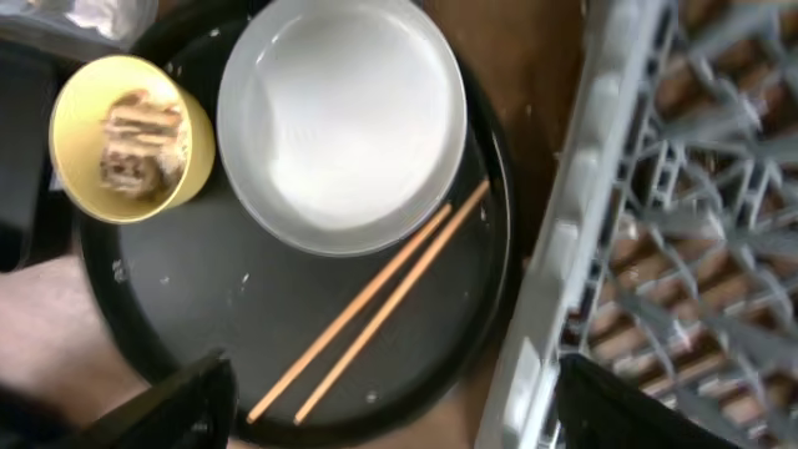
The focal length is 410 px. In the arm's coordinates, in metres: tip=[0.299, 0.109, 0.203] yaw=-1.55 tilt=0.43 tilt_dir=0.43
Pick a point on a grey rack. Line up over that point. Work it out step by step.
Grey rack: pixel (673, 187)
Where the gripper would land: (448, 260)
Gap right in the image ~ 0.144 m
Gap up in the image ~ 0.053 m
Image right, in the arm's axes = (cos(yaw), sin(yaw)) = (cos(-1.55), sin(-1.55)) = (0.021, -1.000)
Image up, in the arm's axes = (-sin(yaw), cos(yaw)) = (1.000, 0.021)
Move = gap right * image right + gap up * image up = 0.144 * (0.021, -1.000) + 0.053 * (1.000, 0.021) = (0.056, -0.143) m
New position = tip + move = (0.299, 0.109) + (0.056, -0.143) = (0.355, -0.034) m
Distance to move = sqrt(0.056**2 + (-0.143)**2) = 0.154 m
Lined up before the move (within 0.02 m)? 0.154 >= 0.02, so no
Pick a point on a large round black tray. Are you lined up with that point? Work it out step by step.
Large round black tray: pixel (188, 299)
Where the gripper would land: (448, 260)
Gap right in the image ~ -0.221 m
Gap up in the image ~ -0.039 m
Image right, in the arm's axes = (cos(yaw), sin(yaw)) = (cos(-1.55), sin(-1.55)) = (0.021, -1.000)
Image up, in the arm's axes = (-sin(yaw), cos(yaw)) = (1.000, 0.021)
Move = gap right * image right + gap up * image up = -0.221 * (0.021, -1.000) + (-0.039) * (1.000, 0.021) = (-0.044, 0.220) m
New position = tip + move = (0.299, 0.109) + (-0.044, 0.220) = (0.255, 0.329) m
Distance to move = sqrt((-0.044)**2 + 0.220**2) = 0.224 m
Lined up (within 0.02 m)? 0.224 >= 0.02, so no
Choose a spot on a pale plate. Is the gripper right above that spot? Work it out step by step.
Pale plate: pixel (343, 119)
Where the gripper would land: (448, 260)
Gap right in the image ~ -0.078 m
Gap up in the image ~ 0.106 m
Image right, in the arm's axes = (cos(yaw), sin(yaw)) = (cos(-1.55), sin(-1.55)) = (0.021, -1.000)
Image up, in the arm's axes = (-sin(yaw), cos(yaw)) = (1.000, 0.021)
Move = gap right * image right + gap up * image up = -0.078 * (0.021, -1.000) + 0.106 * (1.000, 0.021) = (0.104, 0.080) m
New position = tip + move = (0.299, 0.109) + (0.104, 0.080) = (0.403, 0.189) m
Distance to move = sqrt(0.104**2 + 0.080**2) = 0.131 m
Lined up (within 0.02 m)? 0.131 >= 0.02, so no
